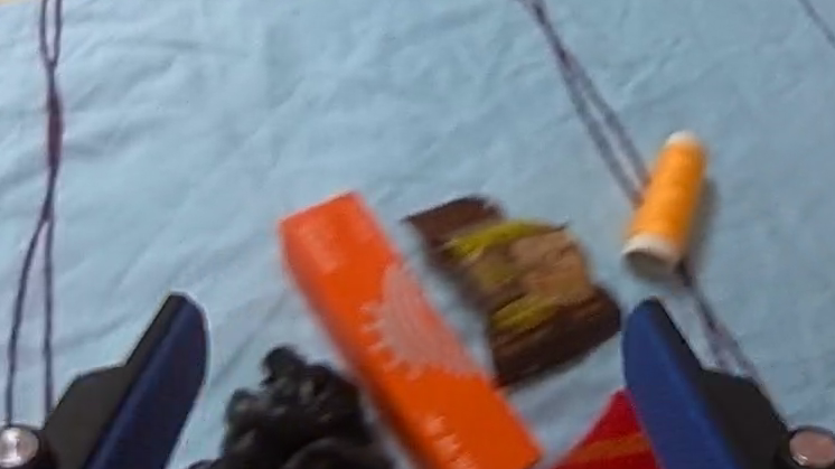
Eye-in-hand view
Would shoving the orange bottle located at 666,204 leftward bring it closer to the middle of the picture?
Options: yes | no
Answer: yes
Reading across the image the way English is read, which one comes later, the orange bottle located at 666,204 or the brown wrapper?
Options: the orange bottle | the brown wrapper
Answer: the orange bottle
